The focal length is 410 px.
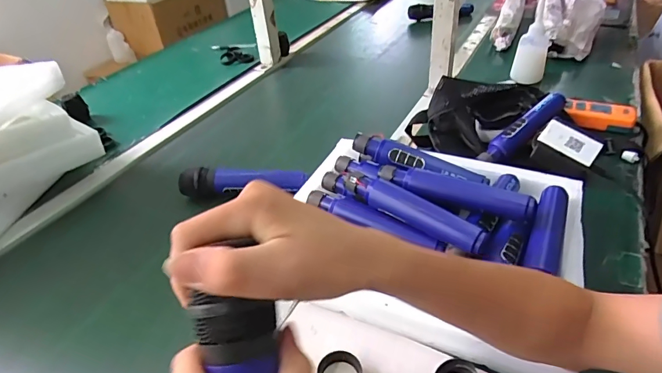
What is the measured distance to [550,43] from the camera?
921mm

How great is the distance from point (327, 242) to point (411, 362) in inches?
10.36

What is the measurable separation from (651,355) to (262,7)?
983 millimetres

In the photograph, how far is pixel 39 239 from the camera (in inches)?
24.57

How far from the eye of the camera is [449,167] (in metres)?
0.550

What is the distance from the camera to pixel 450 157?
24.02 inches

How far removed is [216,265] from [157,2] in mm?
2809

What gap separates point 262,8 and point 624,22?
37.61 inches

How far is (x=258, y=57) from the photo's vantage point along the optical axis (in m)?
1.119

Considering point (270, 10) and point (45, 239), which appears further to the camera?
point (270, 10)

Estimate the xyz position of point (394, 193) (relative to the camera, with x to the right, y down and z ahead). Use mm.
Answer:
(78, 9, 510)

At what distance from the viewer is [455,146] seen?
0.680 m

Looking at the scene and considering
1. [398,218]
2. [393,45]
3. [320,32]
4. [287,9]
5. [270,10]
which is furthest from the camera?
[287,9]

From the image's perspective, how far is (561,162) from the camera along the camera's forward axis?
0.619 meters

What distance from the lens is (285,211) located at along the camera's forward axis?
0.238 m

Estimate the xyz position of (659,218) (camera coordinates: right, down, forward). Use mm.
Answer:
(560, 55, 705)

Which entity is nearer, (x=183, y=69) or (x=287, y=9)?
(x=183, y=69)

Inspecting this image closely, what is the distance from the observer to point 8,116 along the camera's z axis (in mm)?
652

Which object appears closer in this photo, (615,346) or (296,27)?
(615,346)

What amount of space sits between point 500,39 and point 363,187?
701 millimetres

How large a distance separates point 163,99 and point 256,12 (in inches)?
12.27

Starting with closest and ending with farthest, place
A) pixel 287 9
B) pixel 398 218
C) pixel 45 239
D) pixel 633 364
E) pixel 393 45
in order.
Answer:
pixel 633 364, pixel 398 218, pixel 45 239, pixel 393 45, pixel 287 9

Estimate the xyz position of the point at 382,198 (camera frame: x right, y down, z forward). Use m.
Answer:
(0.065, 0.016, 0.513)
